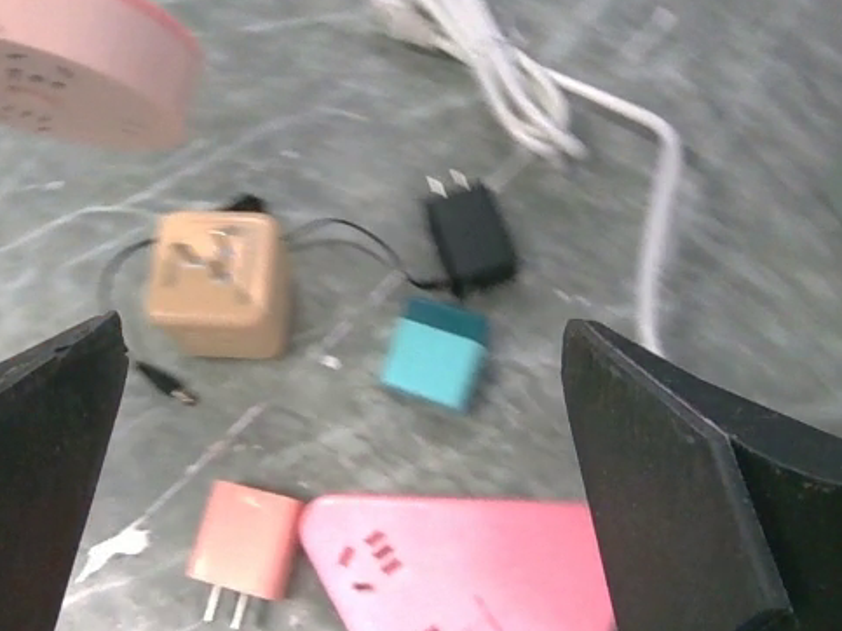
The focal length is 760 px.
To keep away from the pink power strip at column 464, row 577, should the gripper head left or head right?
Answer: Left.
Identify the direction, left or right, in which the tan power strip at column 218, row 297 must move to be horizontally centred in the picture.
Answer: Right.
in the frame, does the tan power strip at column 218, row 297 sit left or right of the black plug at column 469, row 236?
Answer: Left.
